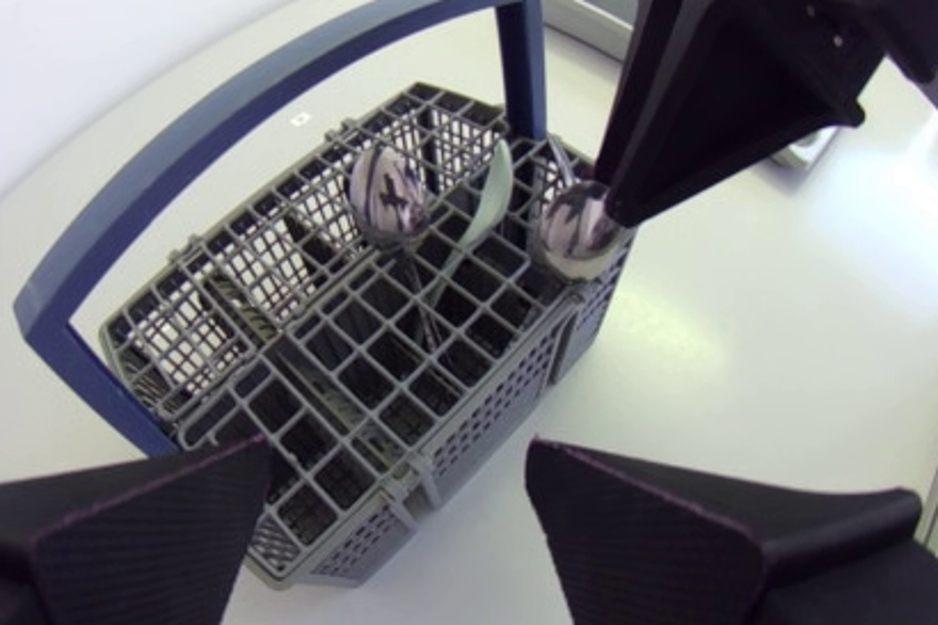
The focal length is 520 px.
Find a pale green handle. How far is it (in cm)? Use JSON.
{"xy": [493, 177], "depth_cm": 18.5}
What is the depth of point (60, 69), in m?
0.48
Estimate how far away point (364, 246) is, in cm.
21.0
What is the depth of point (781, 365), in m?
0.28
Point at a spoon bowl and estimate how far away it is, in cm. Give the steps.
Position in the image: (385, 188)
Endpoints: (369, 148), (407, 243)
Span in the image = √((407 − 369)² + (243 − 148)²) = 102 px
Real span ≈ 4.0 cm
Depth = focal length × real span ÷ span in the image = 520 × 4.0 ÷ 102 = 20.4 cm
